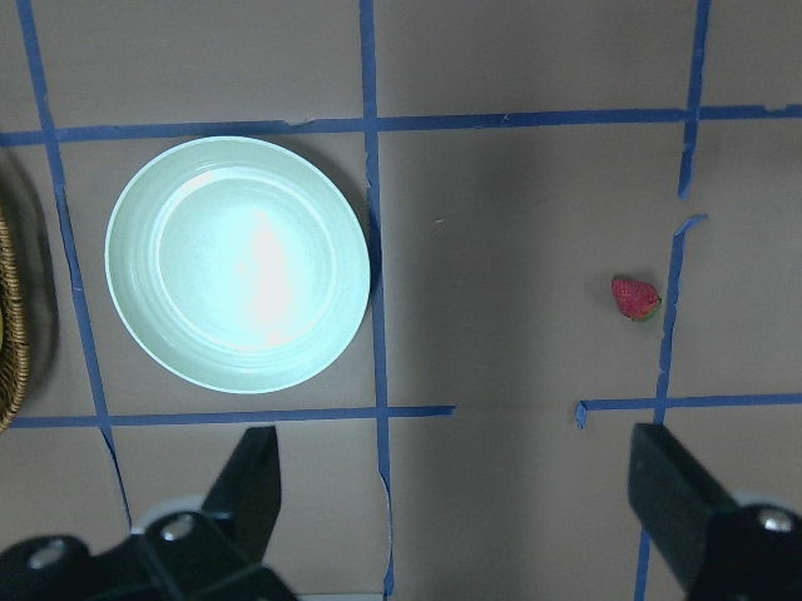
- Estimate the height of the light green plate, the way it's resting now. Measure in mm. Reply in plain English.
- It stands 22 millimetres high.
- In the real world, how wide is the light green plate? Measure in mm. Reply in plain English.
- About 198 millimetres, judging by the image.
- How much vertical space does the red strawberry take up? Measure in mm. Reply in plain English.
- Its top is 27 millimetres up.
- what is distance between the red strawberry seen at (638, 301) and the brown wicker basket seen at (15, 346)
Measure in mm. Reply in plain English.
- Estimated: 479 millimetres.
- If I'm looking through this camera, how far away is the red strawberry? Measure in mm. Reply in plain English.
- Approximately 452 millimetres.
